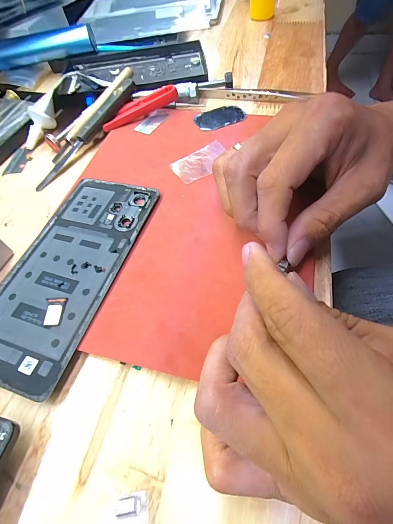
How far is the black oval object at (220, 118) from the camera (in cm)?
27.7
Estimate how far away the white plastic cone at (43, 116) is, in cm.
28.2
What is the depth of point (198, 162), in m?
0.238
